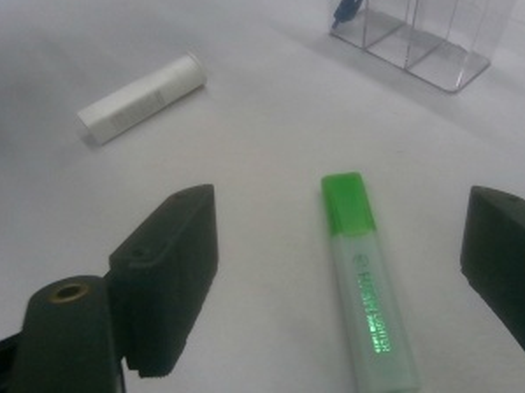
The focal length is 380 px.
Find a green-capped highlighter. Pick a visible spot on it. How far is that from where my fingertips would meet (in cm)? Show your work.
Where the fingertips would meet: pixel (335, 212), depth ~ 11.2 cm
Green-capped highlighter: pixel (378, 344), depth ~ 15.9 cm
Ahead = object depth - fingertip depth = 15.9 - 11.2 = 4.7 cm
Right of the fingertips ~ 2.2 cm
Down from the fingertips ~ 5.9 cm
Distance = sqrt(ahead**2 + right**2 + down**2) = sqrt(4.7**2 + 2.2**2 + 5.9**2) = 7.9 cm
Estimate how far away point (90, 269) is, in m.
0.202
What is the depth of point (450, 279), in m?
0.191
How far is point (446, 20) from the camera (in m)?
0.240
